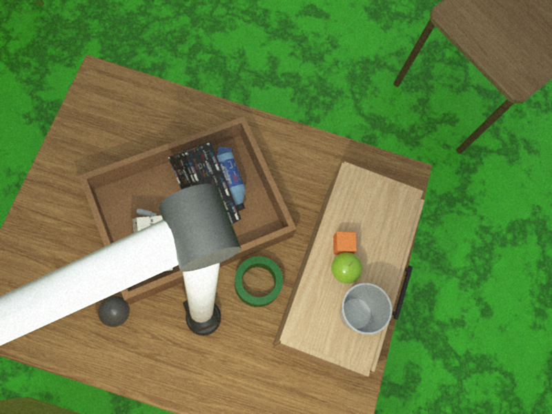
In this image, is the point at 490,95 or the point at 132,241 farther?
the point at 490,95

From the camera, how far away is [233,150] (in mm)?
1329

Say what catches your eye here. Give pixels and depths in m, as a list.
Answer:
- block (344, 242): 1.062 m
- cup (366, 309): 1.062 m
- ball (113, 311): 1.130 m

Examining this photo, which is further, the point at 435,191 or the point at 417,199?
the point at 435,191

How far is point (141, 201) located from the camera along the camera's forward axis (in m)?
1.27

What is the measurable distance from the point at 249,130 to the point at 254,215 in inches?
7.91

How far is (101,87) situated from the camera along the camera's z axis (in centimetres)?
135.1

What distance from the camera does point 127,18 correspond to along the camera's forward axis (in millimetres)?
2241

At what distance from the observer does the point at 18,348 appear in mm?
1154

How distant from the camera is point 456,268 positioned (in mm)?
2043

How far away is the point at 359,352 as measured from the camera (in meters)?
1.04

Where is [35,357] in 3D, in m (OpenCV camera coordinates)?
(-0.514, 0.322, 1.152)

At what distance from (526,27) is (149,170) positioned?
1.38 meters

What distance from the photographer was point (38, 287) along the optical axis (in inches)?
20.17

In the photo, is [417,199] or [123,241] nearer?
[123,241]

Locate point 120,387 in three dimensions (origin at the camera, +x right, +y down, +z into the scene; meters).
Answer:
(-0.331, 0.384, 1.149)

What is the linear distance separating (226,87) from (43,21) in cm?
80.0

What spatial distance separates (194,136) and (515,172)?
4.877ft
